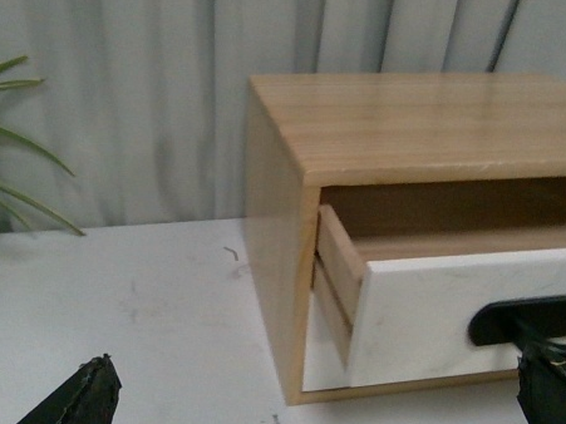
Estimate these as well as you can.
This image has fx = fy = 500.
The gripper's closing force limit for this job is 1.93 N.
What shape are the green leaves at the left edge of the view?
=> Long, thin and pointed
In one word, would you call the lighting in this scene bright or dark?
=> Bright
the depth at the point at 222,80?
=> 22.6 inches
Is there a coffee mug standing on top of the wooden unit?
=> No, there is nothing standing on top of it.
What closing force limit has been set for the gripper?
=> 1.93 N
